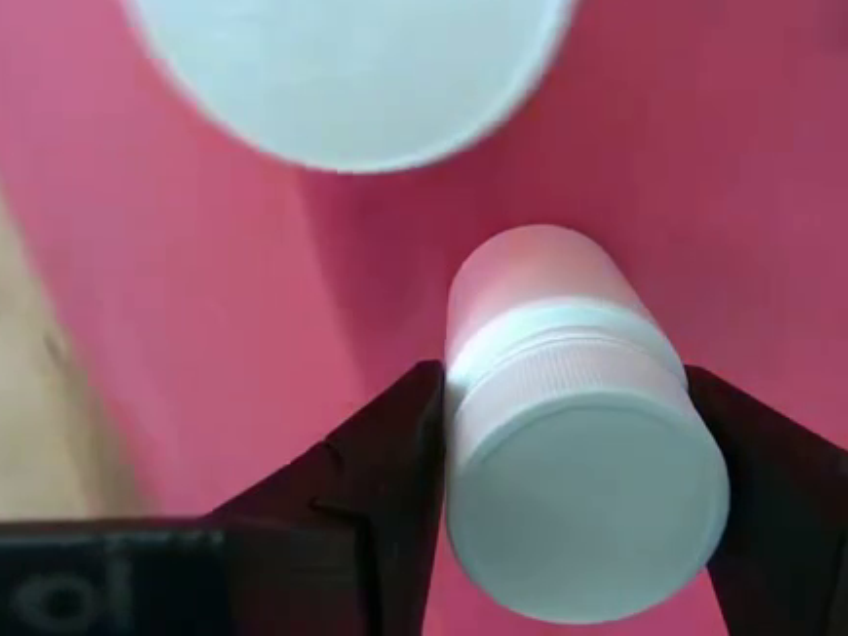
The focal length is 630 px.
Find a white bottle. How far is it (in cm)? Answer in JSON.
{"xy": [589, 482], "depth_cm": 7.6}
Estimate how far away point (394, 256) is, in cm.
13.5
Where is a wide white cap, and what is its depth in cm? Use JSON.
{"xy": [359, 47], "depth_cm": 5.8}
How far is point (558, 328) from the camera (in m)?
0.09
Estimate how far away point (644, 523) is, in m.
0.08
